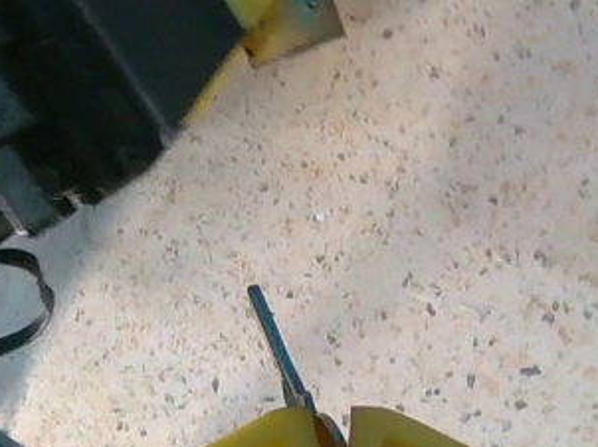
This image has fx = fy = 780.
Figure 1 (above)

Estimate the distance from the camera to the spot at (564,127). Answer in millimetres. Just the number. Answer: 196
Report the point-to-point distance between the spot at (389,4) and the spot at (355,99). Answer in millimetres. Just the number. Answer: 32
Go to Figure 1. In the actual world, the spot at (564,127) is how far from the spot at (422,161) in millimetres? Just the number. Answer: 45
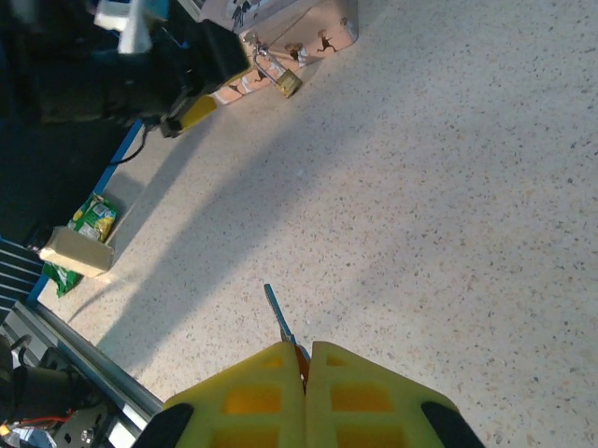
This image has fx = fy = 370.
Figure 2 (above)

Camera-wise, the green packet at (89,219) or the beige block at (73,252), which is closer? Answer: beige block
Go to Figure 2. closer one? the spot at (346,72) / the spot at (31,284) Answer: spot at (346,72)
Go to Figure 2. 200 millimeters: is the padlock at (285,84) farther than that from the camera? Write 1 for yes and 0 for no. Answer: 1
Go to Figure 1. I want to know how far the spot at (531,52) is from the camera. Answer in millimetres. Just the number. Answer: 205
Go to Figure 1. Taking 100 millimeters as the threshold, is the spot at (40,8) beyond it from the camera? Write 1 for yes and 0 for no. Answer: 1
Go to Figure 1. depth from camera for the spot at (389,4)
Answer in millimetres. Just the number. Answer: 242
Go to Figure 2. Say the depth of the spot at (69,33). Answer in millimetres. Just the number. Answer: 264
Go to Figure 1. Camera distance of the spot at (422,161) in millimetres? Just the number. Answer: 227
